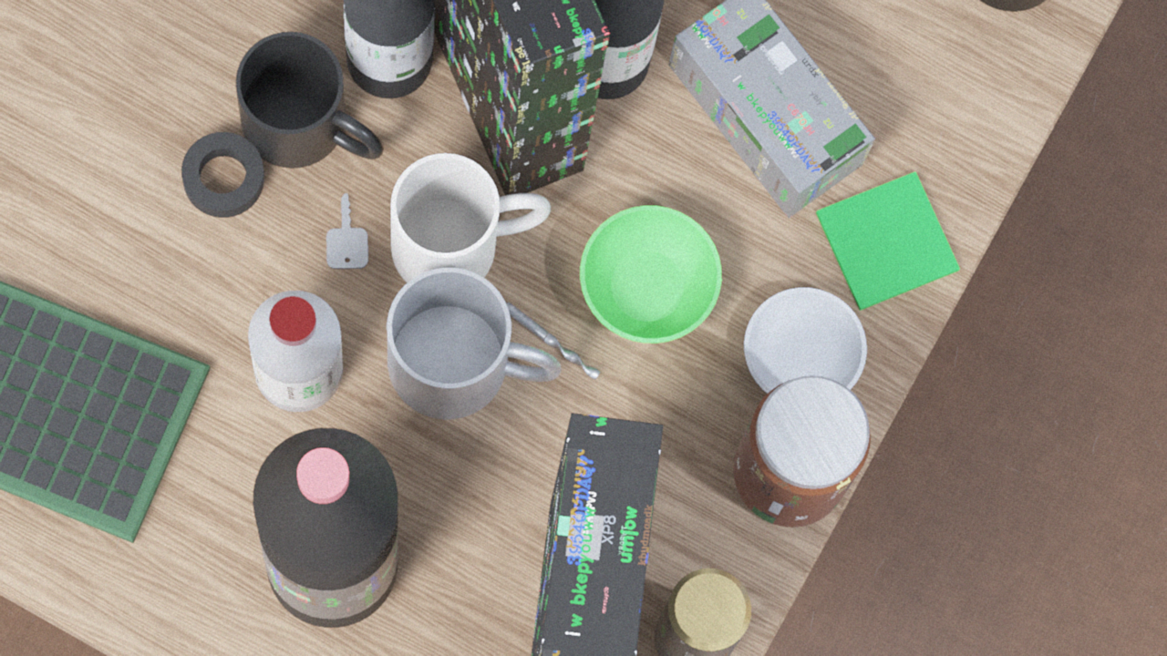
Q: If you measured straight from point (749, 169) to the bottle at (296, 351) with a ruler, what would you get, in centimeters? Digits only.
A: 37
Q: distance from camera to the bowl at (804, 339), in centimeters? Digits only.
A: 239
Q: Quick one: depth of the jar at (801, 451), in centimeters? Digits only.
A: 223
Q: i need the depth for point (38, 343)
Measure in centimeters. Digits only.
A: 235
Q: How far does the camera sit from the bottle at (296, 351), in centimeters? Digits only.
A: 225
